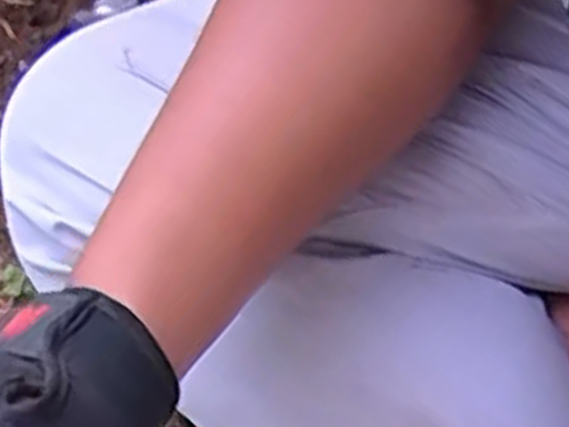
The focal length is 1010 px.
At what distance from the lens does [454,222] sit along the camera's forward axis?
0.442 m

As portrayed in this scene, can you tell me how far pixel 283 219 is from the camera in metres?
0.368

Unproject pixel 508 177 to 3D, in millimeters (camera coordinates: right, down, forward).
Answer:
(95, -16, 434)

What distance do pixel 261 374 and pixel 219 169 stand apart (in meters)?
0.092

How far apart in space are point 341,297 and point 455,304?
5.2 cm

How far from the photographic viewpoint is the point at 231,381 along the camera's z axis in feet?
1.322

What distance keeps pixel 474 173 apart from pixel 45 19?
56.7 cm

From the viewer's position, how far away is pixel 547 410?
429 millimetres

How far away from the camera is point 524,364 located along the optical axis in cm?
43.6

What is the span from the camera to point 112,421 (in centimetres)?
28.9

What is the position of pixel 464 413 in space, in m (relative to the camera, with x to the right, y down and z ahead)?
(0.072, 0.079, 0.409)

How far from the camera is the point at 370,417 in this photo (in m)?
0.400

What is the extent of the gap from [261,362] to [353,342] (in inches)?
1.46

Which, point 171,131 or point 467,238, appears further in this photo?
point 467,238

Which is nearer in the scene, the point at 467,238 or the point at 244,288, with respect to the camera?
the point at 244,288

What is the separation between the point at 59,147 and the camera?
18.40 inches

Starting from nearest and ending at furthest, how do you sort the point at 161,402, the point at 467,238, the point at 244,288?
the point at 161,402
the point at 244,288
the point at 467,238

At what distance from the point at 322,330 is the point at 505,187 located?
10.1 centimetres

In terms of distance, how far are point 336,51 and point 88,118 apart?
139 mm

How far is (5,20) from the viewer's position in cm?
87.7

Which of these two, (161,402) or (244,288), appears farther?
(244,288)

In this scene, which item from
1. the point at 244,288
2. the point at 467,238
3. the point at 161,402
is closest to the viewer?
the point at 161,402

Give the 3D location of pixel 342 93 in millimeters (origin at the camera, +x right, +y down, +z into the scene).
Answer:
(22, -46, 386)
